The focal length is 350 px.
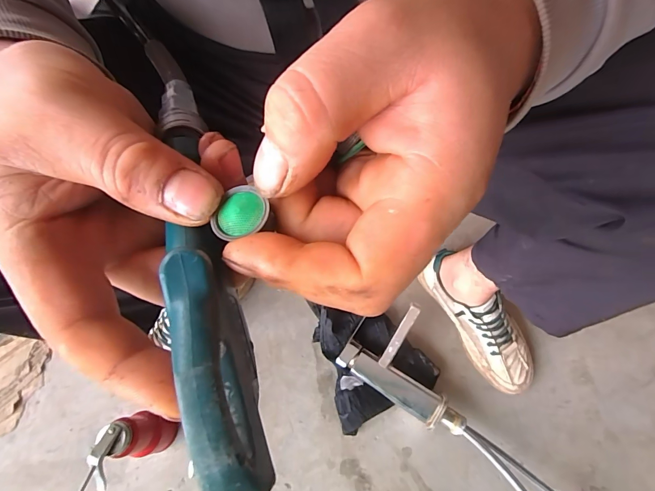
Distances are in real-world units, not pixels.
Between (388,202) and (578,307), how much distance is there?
348 millimetres

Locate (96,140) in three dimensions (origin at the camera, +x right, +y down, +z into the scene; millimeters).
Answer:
(-72, -33, 108)

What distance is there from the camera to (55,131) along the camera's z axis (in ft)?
0.36

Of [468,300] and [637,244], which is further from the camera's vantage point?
[468,300]

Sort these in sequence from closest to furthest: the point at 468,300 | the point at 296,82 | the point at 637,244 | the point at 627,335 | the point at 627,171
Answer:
1. the point at 296,82
2. the point at 627,171
3. the point at 637,244
4. the point at 468,300
5. the point at 627,335

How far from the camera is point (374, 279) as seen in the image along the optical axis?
0.314 feet

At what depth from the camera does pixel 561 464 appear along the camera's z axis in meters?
0.55

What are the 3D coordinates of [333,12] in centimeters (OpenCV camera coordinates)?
(0.4, -17.9, 26.6)

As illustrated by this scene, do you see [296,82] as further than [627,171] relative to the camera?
No

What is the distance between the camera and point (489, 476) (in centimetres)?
53.5

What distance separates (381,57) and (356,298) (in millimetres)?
68

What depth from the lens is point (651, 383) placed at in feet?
1.94

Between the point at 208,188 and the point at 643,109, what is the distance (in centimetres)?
24.7

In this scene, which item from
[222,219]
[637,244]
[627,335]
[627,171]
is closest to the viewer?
[222,219]

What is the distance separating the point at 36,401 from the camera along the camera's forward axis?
58.5 cm

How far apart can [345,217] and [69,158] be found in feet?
0.30

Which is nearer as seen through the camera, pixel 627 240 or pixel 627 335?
pixel 627 240

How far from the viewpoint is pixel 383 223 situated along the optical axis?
9.8 centimetres

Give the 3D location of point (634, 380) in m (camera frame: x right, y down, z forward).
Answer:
(0.528, 0.232, 0.595)

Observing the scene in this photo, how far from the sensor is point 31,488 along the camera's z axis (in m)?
0.53

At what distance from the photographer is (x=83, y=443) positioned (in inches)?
22.23

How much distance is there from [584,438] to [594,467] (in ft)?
0.13

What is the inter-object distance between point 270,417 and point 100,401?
295mm
